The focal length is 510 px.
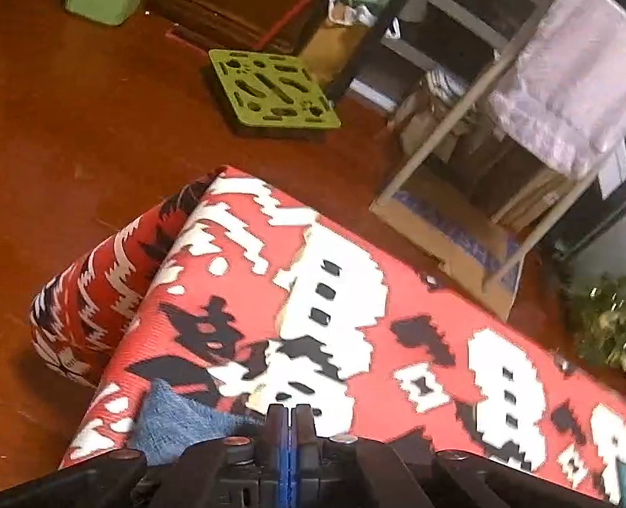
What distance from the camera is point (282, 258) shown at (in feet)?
0.839

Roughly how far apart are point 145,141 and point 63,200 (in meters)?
0.269

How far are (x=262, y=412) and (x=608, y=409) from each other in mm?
306

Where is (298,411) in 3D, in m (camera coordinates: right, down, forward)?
(-0.004, 0.046, 0.143)

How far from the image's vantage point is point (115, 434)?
0.498 ft

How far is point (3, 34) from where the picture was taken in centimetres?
104.4

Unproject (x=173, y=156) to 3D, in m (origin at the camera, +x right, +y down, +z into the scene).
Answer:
(-0.298, -0.214, 1.055)

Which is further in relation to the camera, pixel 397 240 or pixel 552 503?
pixel 397 240

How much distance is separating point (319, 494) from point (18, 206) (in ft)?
2.840

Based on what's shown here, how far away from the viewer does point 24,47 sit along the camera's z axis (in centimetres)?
105.3

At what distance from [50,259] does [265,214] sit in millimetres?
631

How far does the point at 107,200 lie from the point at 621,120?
1.048m

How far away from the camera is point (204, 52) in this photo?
1390mm

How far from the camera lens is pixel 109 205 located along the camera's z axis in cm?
88.7

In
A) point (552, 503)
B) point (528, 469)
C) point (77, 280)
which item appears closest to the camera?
point (552, 503)

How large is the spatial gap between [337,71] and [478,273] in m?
0.708

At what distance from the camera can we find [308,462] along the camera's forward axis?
103mm

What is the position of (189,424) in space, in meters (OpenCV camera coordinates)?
(-0.037, 0.051, 0.144)

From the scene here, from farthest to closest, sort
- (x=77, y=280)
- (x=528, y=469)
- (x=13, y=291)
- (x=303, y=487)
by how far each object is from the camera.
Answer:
(x=13, y=291), (x=77, y=280), (x=528, y=469), (x=303, y=487)

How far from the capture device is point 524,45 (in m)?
0.937

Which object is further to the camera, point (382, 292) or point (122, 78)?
point (122, 78)

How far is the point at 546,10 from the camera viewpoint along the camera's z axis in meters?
0.870

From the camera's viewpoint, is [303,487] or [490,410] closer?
[303,487]
